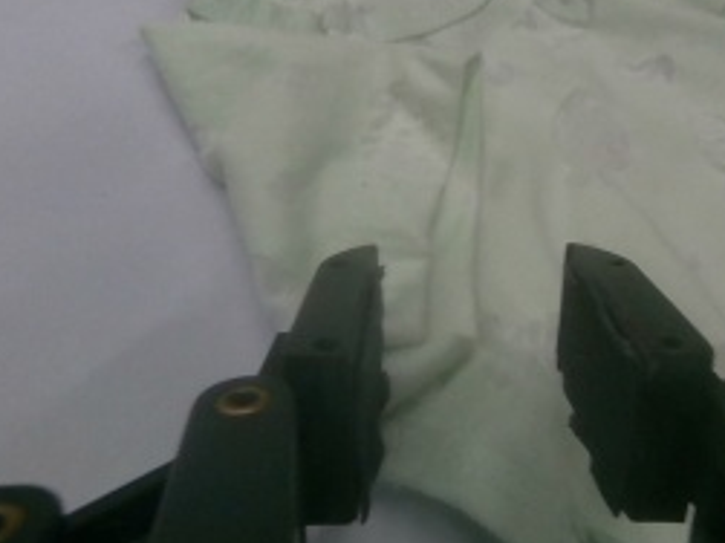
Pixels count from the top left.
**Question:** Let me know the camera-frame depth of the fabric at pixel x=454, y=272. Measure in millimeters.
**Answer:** 130

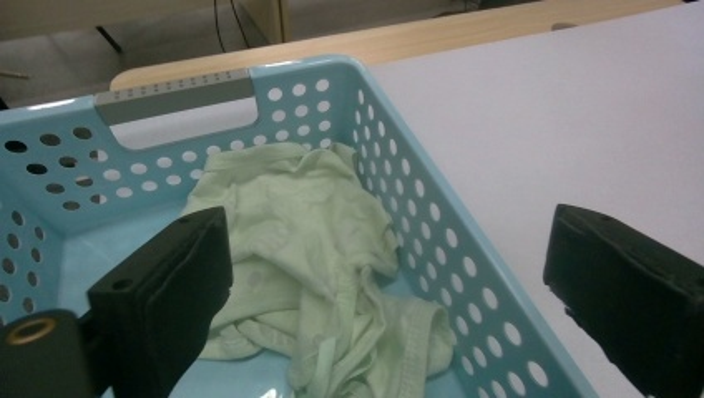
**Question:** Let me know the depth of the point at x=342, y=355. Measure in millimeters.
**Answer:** 174

